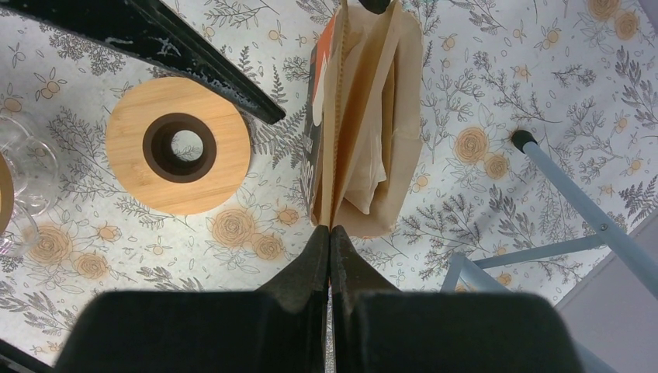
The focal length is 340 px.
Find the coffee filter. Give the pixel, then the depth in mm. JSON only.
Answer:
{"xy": [371, 175], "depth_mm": 218}

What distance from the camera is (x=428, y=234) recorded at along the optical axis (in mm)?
377

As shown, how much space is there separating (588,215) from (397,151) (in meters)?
0.160

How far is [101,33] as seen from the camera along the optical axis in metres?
0.078

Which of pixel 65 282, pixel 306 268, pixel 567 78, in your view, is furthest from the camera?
pixel 567 78

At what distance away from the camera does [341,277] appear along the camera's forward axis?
0.086 metres

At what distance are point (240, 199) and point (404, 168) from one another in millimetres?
183

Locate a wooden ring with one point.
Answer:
(178, 145)

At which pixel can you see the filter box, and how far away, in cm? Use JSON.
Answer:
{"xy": [403, 93], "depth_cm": 20.5}

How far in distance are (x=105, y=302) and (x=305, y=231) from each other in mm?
323

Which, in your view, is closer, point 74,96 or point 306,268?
point 306,268

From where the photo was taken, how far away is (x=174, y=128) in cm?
30.0

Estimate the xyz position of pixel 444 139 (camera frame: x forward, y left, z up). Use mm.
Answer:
(355, -119, 54)

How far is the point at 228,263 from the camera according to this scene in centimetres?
34.8

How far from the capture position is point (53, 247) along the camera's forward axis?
1.042 ft

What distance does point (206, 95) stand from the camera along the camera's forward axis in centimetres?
28.6

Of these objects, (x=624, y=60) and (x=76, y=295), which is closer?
(x=76, y=295)

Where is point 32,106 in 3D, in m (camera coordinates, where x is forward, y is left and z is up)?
(0.289, 0.260, 0.072)

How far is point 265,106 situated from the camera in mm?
118

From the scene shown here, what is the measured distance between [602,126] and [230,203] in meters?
0.423
